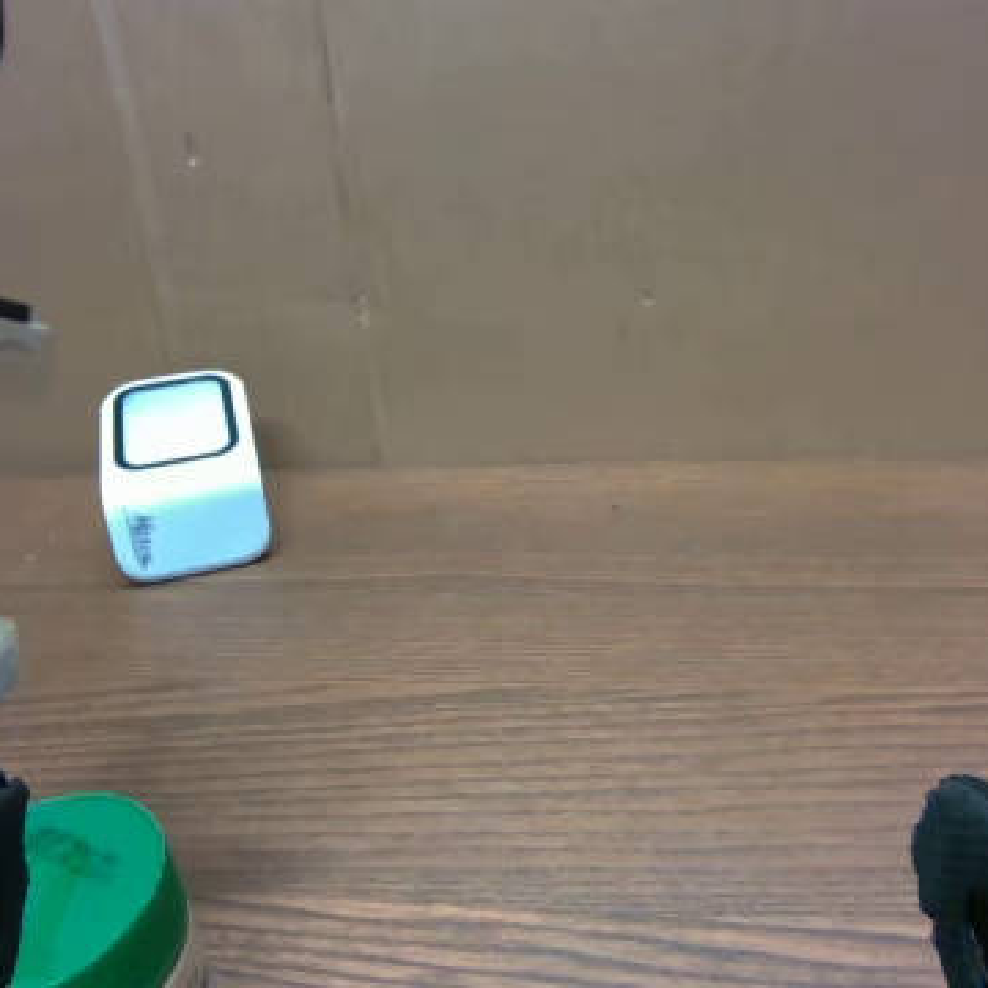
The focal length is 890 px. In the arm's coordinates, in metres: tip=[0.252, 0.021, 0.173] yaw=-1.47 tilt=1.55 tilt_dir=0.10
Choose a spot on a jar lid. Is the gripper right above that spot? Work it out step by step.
Jar lid: pixel (108, 915)
Going straight down, the gripper lands: below the image
Offset right in the image ≈ -0.100 m
Offset up in the image ≈ 0.075 m
Image right, in the arm's axes = (cos(yaw), sin(yaw)) = (cos(-1.47), sin(-1.47)) = (0.101, -0.995)
Image up, in the arm's axes = (-sin(yaw), cos(yaw)) = (0.995, 0.101)
Move = offset right × image right + offset up × image up = -0.100 × (0.101, -0.995) + 0.075 × (0.995, 0.101) = (0.065, 0.107) m
Target = tip + move = (0.252, 0.021) + (0.065, 0.107) = (0.317, 0.128) m
Distance to move = √(0.065² + 0.107²) = 0.125 m
Lined up (within 0.02 m)? 0.125 ≥ 0.02, so no
